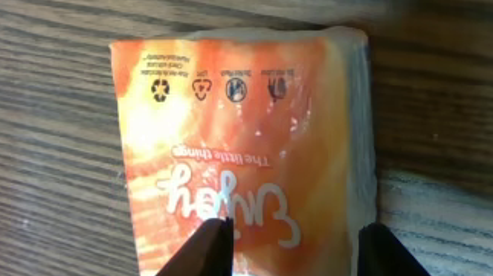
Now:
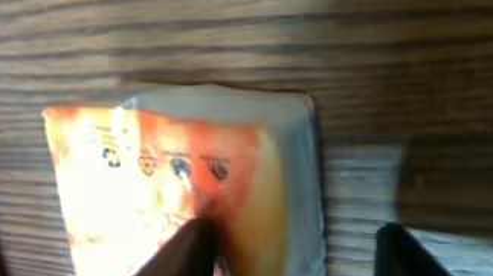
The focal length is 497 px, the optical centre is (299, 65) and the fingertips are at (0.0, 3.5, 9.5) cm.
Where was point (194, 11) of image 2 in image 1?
[231, 0]
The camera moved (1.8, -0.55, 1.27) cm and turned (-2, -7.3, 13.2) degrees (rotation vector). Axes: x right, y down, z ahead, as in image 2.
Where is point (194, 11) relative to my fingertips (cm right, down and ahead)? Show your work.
Same point in image 1: (231, 0)
Lens distortion: small
With the camera's turn undone = (231, 0) rotated by (2, 7.3, -13.2) degrees = (279, -7)
Shift in x = 279 − 194 = 85 px
Pixels from centre = 279 − 299 = -20 px
Depth = (focal length × move right − pixels from centre × move ahead) ÷ shift = (497 × 1.8 − (-20) × 1.27) ÷ 85 = (894.6 − (-25.4)) ÷ 85 = 920 ÷ 85 = 10.8 cm
Right of the camera = (x − centre x) × depth ÷ focal length = (194 − 299) × 10.8 ÷ 497 = -2.3 cm
Down from the camera = (y − centre y) × depth ÷ focal length = (11 − 65) × 10.8 ÷ 497 = -1.2 cm
Offset = (right, down, depth) − fingertips = (-2.3, -1.2, 10.8) − (0.0, 3.5, 9.5) = (-2.3, -4.7, 1.3) cm
Between the fingers? no
